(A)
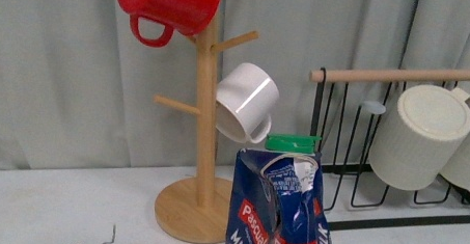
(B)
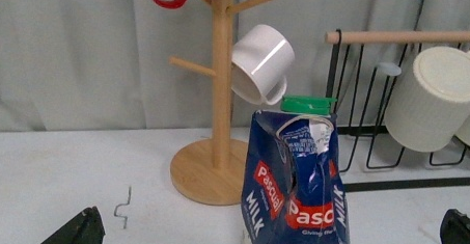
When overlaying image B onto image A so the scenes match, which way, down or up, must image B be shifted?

down

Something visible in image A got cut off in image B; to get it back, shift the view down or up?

up

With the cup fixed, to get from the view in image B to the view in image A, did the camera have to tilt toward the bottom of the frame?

no

